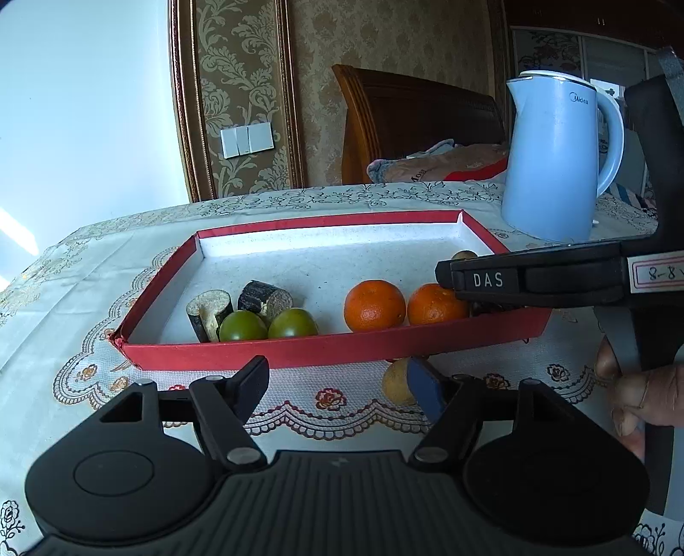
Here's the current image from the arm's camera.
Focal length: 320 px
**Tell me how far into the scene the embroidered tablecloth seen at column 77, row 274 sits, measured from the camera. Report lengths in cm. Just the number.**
36.3

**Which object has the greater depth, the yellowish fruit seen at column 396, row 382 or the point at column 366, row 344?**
point at column 366, row 344

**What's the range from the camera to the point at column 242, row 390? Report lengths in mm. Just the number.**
107

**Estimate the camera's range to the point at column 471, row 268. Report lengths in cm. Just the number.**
13.9

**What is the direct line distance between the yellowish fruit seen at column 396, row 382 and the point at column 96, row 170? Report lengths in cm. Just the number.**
92.2

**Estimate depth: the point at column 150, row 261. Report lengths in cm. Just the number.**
37.2

